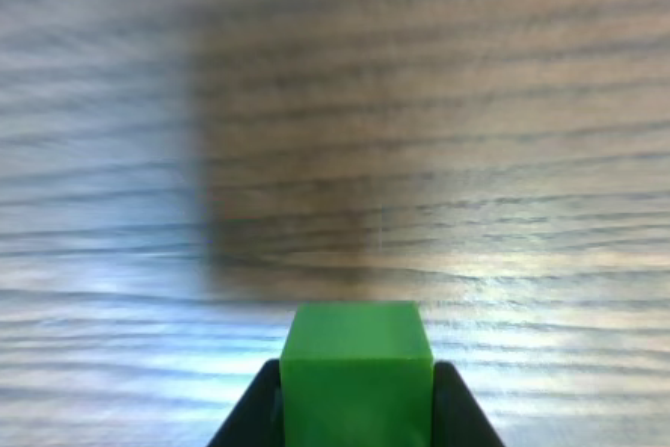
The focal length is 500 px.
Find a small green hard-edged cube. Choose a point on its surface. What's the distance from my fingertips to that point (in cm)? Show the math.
Where the fingertips would meet: pixel (356, 391), depth ≈ 9.9 cm
Small green hard-edged cube: pixel (355, 357), depth ≈ 8.8 cm
Forward = object depth - fingertip depth = 8.8 - 9.9 = -1.1 cm
Right of the fingertips ≈ 0.0 cm
Down from the fingertips ≈ -1.0 cm
Distance = sqrt(forward^2 + right^2 + down^2) = sqrt((-1.1)^2 + 0.0^2 + (-1.0)^2) = 1.5 cm
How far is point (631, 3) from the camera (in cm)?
12.0
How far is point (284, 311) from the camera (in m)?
0.140
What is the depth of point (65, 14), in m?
0.118
